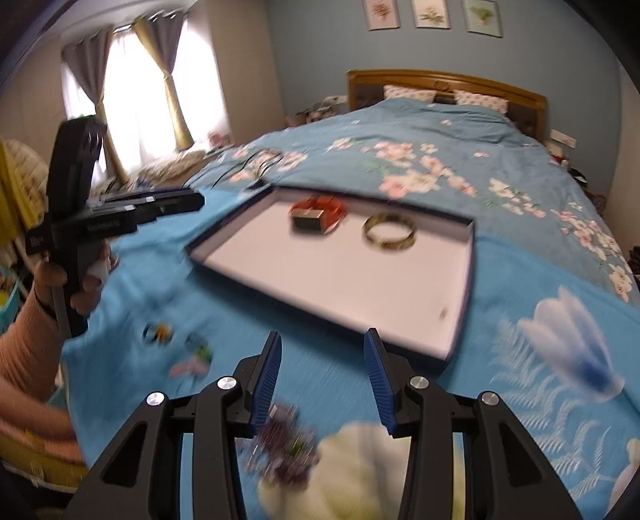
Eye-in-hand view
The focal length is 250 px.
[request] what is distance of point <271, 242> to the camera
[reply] 0.298 m
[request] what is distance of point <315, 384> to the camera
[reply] 0.165 m
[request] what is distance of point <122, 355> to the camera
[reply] 0.192 m
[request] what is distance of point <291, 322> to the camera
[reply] 0.208 m
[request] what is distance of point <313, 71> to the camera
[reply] 1.923 m
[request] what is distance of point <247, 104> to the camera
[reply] 2.045 m
